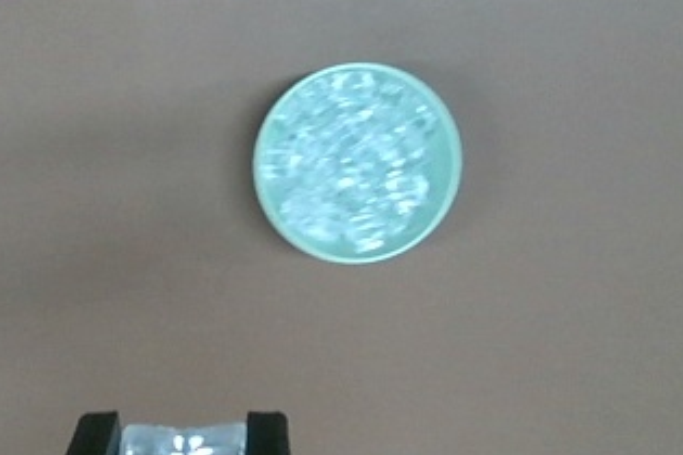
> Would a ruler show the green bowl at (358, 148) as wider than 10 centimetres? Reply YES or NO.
YES
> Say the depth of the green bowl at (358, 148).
0.576 metres
